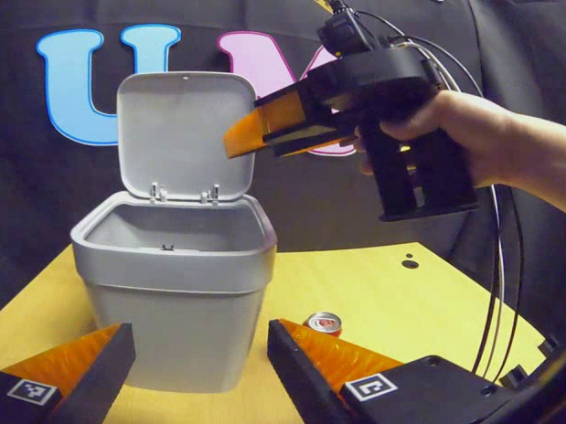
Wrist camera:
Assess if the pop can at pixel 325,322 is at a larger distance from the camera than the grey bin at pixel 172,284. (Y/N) Y.
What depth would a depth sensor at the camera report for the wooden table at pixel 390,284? ~73.6 cm.
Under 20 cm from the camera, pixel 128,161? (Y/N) N.
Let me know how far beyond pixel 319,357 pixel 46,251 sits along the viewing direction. ~54.2 cm.
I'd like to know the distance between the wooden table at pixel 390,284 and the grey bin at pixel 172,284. ~64.8 cm.
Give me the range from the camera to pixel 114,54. ~45.7 cm.
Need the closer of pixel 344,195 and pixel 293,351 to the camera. Pixel 293,351.
